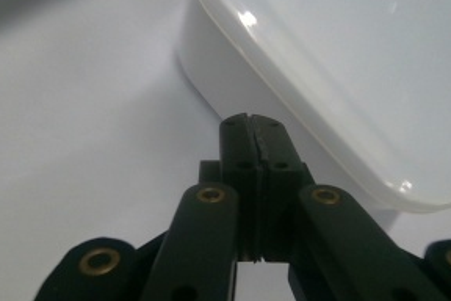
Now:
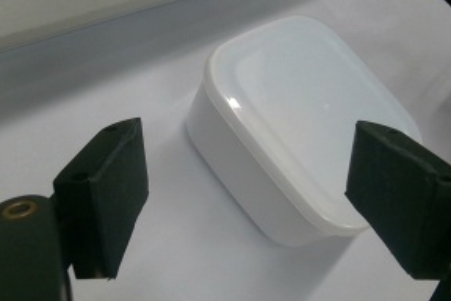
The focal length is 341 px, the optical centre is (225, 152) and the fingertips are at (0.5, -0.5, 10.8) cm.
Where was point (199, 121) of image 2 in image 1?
[195, 47]
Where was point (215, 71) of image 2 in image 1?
out of view
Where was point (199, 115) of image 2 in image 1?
[194, 38]
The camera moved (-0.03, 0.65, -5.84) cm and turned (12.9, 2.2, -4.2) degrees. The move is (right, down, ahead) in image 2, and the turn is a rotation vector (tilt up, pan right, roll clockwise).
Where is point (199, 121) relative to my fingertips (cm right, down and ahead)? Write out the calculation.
In image 1: (195, 47)
Lens distortion: small
With the camera's turn undone = (195, 47) rotated by (-12.9, -2.2, 4.2) degrees = (188, 124)
Parallax in x = 188 - 199 = -11 px
Pixels from centre = 188 - 225 = -37 px
Depth = (focal length * move right - pixels from centre * move ahead) / parallax = (341 * (-0.03) - (-37) * (-5.84)) / (-11) = (-10.23 - 216.08) / (-11) = -226.31 / (-11) = 20.6 cm
Right of the camera = (x - centre x) * depth / focal length = (199 - 225) * 20.6 / 341 = -1.6 cm
Down from the camera = (y - centre y) * depth / focal length = (121 - 152) * 20.6 / 341 = -1.9 cm
Offset = (right, down, depth) - fingertips = (-1.6, -1.9, 20.6) - (0.5, -0.5, 10.8) = (-2.1, -1.4, 9.8) cm
Would the fingertips close on that exact spot? no
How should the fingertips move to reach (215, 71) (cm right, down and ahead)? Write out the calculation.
In image 1: out of view, so can't triangulate
Estimated depth: about 17.3 cm
Right of the camera = (x - centre x) * depth / focal length = (215 - 225) * 17.3 / 341 = -0.5 cm
Down from the camera = (y - centre y) * depth / focal length = (71 - 152) * 17.3 / 341 = -4.1 cm
Offset = (right, down, depth) - fingertips = (-0.5, -4.1, 17.3) - (0.5, -0.5, 10.8) = (-1.0, -3.6, 6.5) cm
Would the fingertips close on that exact spot? no
